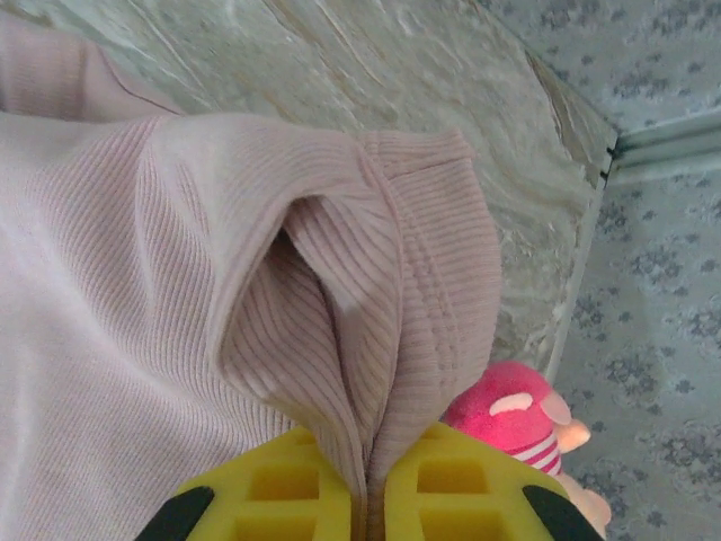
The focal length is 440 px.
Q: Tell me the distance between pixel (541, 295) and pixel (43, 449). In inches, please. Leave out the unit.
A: 15.0
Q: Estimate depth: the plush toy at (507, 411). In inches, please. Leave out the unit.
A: 11.8
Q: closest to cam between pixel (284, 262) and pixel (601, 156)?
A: pixel (284, 262)
